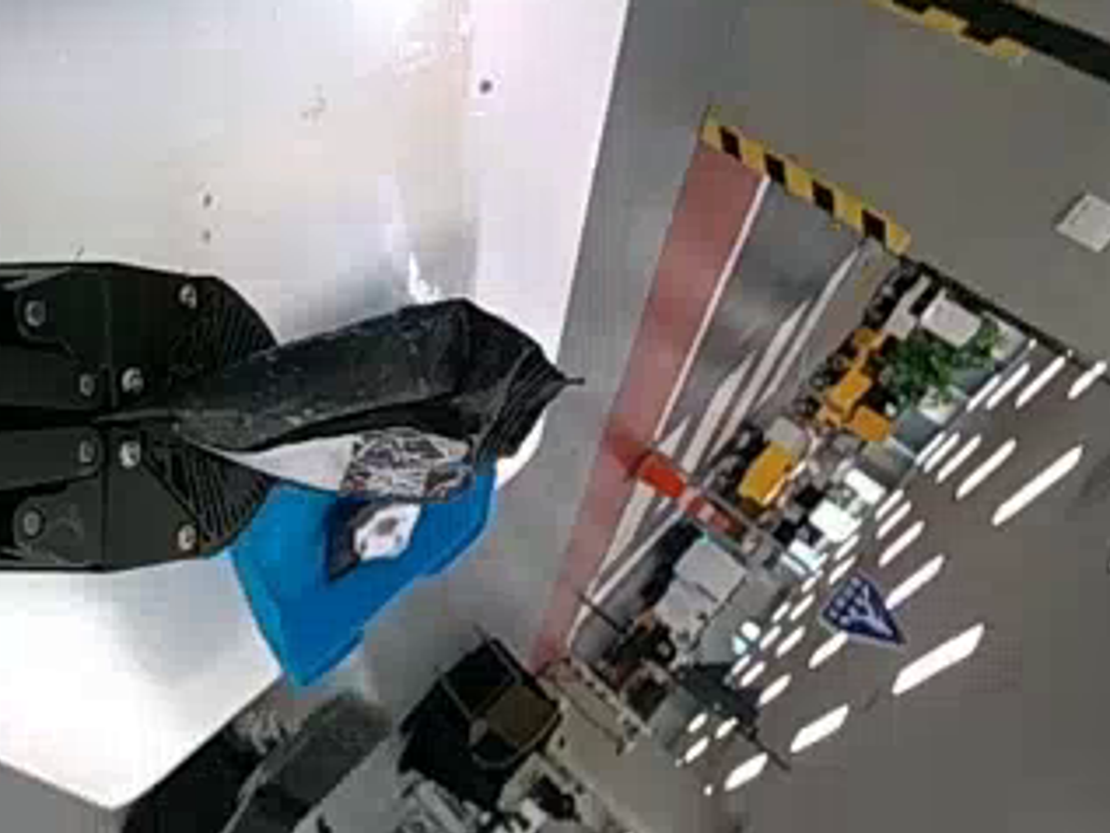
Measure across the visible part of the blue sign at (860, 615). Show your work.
Real span ~ 41.3 cm
Edge pixels: (836, 591), (888, 643)
Span in pixels = sqrt((888 - 836)**2 + (643 - 591)**2) = 74 px
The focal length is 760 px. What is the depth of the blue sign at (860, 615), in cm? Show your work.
Depth = focal length * real span / span in pixels = 760 * 41.3 / 74 = 424.2 cm
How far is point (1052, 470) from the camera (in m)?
5.938
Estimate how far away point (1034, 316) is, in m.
2.203
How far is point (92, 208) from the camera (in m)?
0.325
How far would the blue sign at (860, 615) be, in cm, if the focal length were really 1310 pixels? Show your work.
Depth = focal length * real span / span in pixels = 1310 * 41.3 / 74 = 731.1 cm
